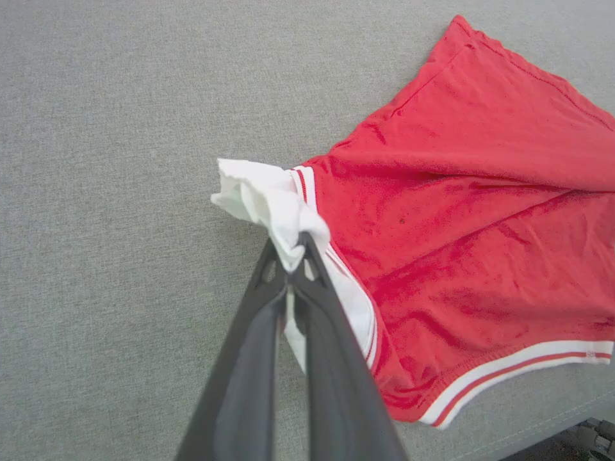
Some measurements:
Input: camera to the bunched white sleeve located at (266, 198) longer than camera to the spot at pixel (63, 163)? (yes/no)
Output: No
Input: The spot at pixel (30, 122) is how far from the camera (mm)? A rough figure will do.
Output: 208 mm
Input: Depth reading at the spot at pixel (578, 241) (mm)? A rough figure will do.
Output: 253 mm
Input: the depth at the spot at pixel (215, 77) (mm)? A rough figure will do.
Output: 251 mm
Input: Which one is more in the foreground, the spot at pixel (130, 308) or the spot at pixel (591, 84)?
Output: The spot at pixel (130, 308)
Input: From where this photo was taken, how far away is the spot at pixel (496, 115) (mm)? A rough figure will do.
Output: 289 mm
